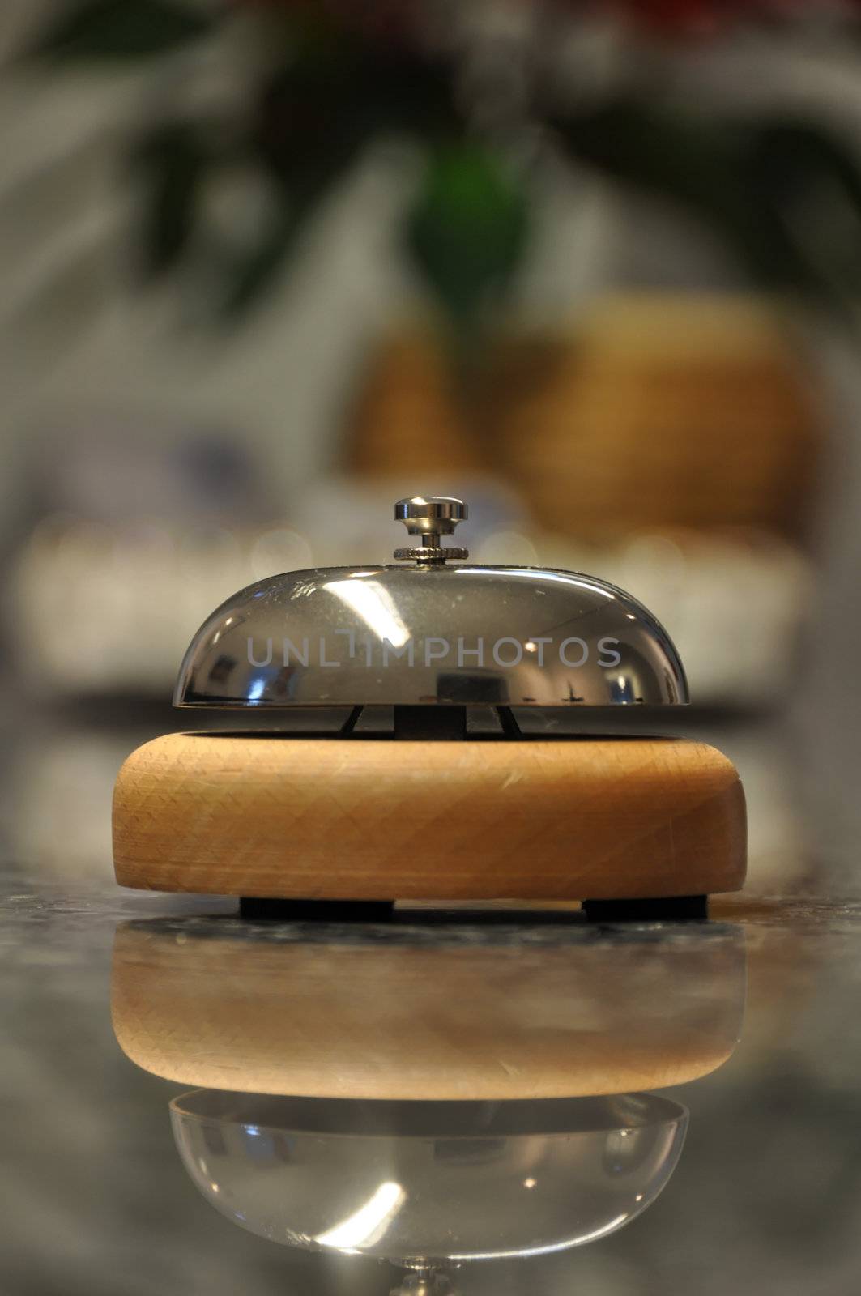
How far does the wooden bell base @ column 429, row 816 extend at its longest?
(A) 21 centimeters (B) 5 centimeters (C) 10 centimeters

(C) 10 centimeters

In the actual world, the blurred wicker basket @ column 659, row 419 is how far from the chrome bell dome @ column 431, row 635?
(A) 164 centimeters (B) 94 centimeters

(B) 94 centimeters

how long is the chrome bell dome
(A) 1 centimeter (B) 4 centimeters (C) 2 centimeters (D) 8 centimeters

(D) 8 centimeters

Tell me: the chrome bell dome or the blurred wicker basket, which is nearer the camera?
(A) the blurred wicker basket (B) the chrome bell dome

(B) the chrome bell dome

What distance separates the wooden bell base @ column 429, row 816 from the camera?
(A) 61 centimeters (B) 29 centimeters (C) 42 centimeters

(C) 42 centimeters

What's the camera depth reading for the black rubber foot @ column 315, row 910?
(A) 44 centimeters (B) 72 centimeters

(A) 44 centimeters

